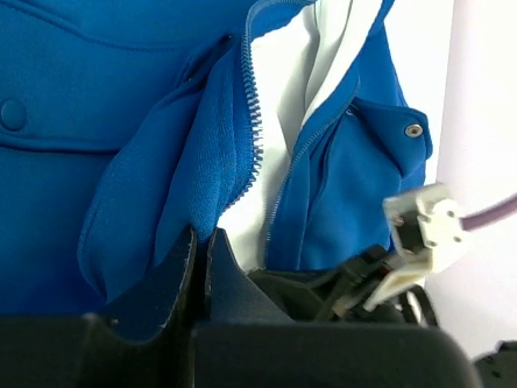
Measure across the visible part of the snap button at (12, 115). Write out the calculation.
Actual size ≈ 1.4 cm
Edge pixels: (12, 99), (12, 131)
Size in pixels = 131 - 99 = 32 px
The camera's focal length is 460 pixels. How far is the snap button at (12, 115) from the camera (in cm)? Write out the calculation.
Distance from the camera = focal length * actual size / size in pixels = 460 * 1.4 / 32 = 20.1 cm
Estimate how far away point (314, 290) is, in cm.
30.2
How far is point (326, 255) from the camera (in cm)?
39.2
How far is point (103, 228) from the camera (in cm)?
16.4
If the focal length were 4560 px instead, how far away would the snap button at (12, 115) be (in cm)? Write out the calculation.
Distance from the camera = focal length * actual size / size in pixels = 4560 * 1.4 / 32 = 199.5 cm
